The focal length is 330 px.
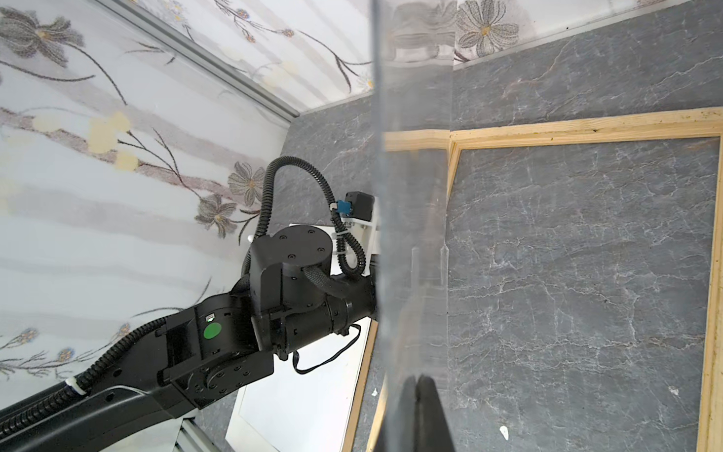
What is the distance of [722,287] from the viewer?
242mm

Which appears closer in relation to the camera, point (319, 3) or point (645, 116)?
point (645, 116)

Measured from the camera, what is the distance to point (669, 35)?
0.32m

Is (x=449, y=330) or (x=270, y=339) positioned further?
(x=449, y=330)

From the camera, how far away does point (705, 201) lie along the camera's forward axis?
0.874ft

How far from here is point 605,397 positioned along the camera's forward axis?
28.9cm

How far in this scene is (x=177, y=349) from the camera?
0.34 meters

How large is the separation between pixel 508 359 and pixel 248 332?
0.28 meters

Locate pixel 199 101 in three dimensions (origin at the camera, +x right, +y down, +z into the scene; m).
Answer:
(-0.364, -0.272, 0.828)

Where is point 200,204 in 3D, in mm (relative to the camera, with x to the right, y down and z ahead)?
(-362, -51, 844)

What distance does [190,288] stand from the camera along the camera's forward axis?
2.758ft

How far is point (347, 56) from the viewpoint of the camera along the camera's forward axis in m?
0.67

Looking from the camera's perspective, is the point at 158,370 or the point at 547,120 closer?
the point at 158,370

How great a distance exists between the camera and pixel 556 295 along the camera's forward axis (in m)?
0.34

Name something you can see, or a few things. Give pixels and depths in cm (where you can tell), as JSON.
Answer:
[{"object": "clear pane", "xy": [410, 156]}, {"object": "table", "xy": [504, 432], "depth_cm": 34.7}]

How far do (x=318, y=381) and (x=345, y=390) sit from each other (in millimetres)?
65

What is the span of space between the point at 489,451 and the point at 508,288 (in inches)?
6.46

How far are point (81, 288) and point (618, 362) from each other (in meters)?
0.87
